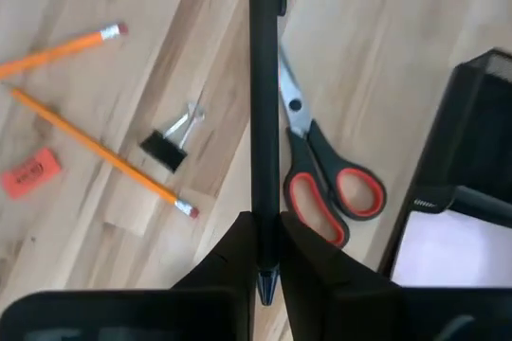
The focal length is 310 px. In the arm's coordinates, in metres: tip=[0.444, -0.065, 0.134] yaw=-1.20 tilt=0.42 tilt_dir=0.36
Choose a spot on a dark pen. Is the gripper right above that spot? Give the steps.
Dark pen: at (264, 142)
Where the gripper would land: (253, 205)
Error right in the image ≈ -0.003 m
Error up in the image ≈ 0.027 m
Image right, in the arm's axes = (cos(yaw), sin(yaw)) = (cos(-1.20), sin(-1.20)) = (0.362, -0.932)
Image up, in the arm's axes = (-sin(yaw), cos(yaw)) = (0.932, 0.362)
Move = error right × image right + error up × image up = -0.003 × (0.362, -0.932) + 0.027 × (0.932, 0.362) = (0.024, 0.013) m
New position = tip + move = (0.444, -0.065) + (0.024, 0.013) = (0.468, -0.052) m
Length of the move = √(0.024² + 0.013²) = 0.027 m
Lined up (within 0.02 m)? 0.027 ≥ 0.02, so no
